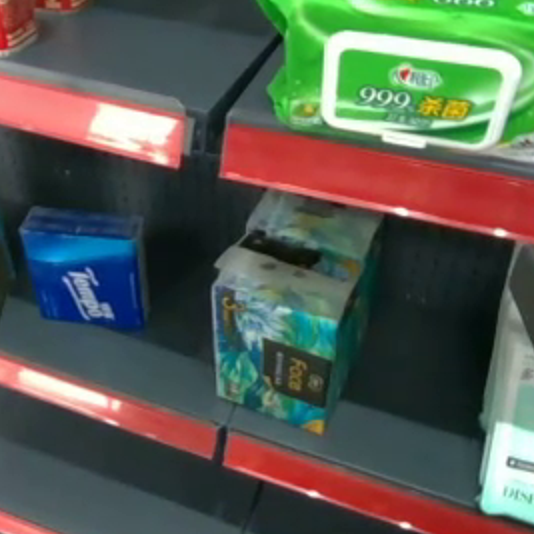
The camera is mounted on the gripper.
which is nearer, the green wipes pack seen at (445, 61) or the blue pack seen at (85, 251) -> the green wipes pack
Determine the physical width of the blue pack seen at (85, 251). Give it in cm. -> 14.4 cm
